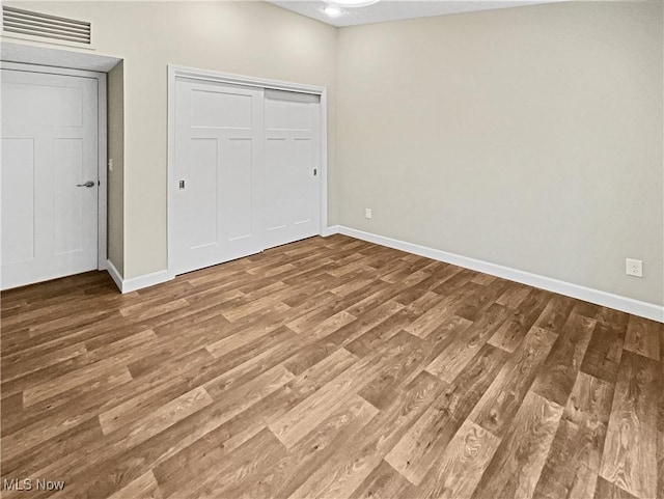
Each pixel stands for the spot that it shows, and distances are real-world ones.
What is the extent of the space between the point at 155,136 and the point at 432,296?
295 centimetres

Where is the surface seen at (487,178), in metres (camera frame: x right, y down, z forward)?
(1.64, -0.75, 3.94)

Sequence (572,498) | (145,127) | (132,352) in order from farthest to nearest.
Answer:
(145,127)
(132,352)
(572,498)

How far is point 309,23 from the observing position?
457 cm

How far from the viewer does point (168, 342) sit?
8.59 ft

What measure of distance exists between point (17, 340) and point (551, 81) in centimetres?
476

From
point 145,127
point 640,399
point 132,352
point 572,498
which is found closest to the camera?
point 572,498

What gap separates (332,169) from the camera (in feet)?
17.6

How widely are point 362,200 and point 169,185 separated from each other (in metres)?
2.55

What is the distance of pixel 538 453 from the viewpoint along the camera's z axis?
173 cm

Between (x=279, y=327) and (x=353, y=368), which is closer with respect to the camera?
(x=353, y=368)

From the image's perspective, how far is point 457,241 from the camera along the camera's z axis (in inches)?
169

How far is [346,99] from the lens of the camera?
201 inches

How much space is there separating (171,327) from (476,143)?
3.43 meters

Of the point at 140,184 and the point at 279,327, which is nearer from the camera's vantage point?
the point at 279,327

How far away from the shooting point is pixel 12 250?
341 cm

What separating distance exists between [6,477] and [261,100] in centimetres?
387

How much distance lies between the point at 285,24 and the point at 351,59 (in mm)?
1019

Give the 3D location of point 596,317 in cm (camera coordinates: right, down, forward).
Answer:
(219, 57, 309)

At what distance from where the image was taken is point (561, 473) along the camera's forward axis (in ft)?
5.33

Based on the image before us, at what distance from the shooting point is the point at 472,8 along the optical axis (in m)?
3.71

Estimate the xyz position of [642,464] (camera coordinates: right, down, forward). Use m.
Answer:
(1.40, 0.97, 1.68)

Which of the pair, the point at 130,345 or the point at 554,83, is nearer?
the point at 130,345
